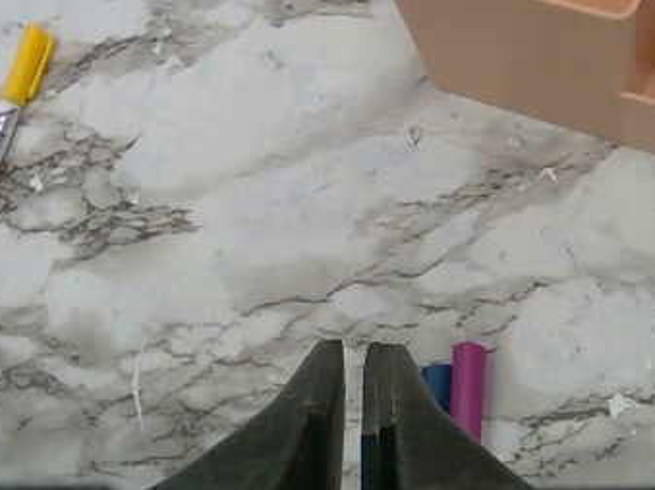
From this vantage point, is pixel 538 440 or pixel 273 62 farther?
pixel 273 62

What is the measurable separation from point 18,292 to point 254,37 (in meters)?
0.159

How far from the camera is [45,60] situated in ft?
1.276

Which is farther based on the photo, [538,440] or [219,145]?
[219,145]

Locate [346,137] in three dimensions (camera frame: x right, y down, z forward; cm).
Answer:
(0.9, -4.5, 32.4)

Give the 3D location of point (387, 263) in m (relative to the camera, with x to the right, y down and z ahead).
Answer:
(0.024, 0.007, 0.303)

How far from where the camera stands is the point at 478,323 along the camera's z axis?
28.4cm

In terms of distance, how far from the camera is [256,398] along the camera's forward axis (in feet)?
1.005

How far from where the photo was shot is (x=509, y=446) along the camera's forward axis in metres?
0.268

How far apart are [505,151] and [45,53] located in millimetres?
236

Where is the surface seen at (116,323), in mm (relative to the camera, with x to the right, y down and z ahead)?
(-91, 34, 338)

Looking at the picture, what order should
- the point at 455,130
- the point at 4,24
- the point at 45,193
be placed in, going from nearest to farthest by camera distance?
the point at 455,130 < the point at 45,193 < the point at 4,24

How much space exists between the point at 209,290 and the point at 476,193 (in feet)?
0.389

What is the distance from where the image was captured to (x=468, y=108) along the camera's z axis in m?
0.309

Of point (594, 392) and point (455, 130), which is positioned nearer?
point (594, 392)

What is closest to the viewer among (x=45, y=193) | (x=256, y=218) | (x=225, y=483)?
(x=225, y=483)

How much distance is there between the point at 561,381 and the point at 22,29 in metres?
0.319

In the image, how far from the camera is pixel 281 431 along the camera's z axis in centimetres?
9.8

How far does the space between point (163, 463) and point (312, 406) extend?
0.226 metres

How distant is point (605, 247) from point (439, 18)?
103 mm

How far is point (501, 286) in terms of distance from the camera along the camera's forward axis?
0.284m

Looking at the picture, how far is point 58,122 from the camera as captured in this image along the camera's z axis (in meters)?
0.380

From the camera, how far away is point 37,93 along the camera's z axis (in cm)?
38.9
